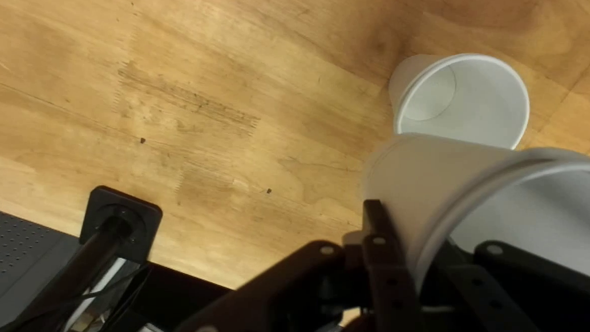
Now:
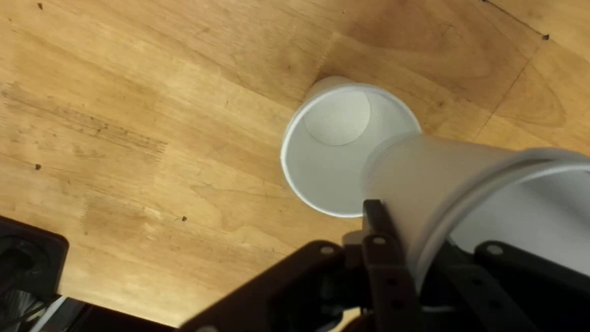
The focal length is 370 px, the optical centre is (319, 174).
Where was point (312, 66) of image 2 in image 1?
[401, 45]
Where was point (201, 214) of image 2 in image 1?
[285, 187]
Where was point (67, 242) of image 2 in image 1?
[161, 211]
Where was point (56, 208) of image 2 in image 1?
[155, 179]
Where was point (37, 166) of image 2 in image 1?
[142, 140]
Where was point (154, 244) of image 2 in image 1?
[239, 215]
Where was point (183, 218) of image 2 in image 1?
[268, 190]
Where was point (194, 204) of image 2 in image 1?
[279, 177]
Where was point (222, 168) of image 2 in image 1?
[309, 142]
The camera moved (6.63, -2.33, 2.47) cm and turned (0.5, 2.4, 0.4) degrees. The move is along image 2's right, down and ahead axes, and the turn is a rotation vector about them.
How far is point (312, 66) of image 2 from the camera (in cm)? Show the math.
Same point in image 1: (401, 45)
Lens distortion: small
Corrected for the turn = (401, 45) rotated by (-0.5, -2.4, -0.4) degrees = (384, 49)
Parallax in x = 384 − 312 = 72 px
Pixels from centre = 384 − 319 = 65 px
Depth = (focal length × move right − pixels from centre × move ahead) ÷ parallax = (370 × 6.63 − 65 × 2.47) ÷ 72 = (2453.1 − 160.55) ÷ 72 = 2292.55 ÷ 72 = 31.8 cm
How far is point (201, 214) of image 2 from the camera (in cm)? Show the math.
Same point in image 1: (285, 187)
Lens distortion: small
Corrected for the turn = (285, 187) rotated by (-0.5, -2.4, -0.4) degrees = (269, 191)
Parallax in x = 269 − 201 = 68 px
Pixels from centre = 269 − 319 = -50 px
Depth = (focal length × move right − pixels from centre × move ahead) ÷ parallax = (370 × 6.63 − (-50) × 2.47) ÷ 68 = (2453.1 − (-123.5)) ÷ 68 = 2576.6 ÷ 68 = 37.9 cm
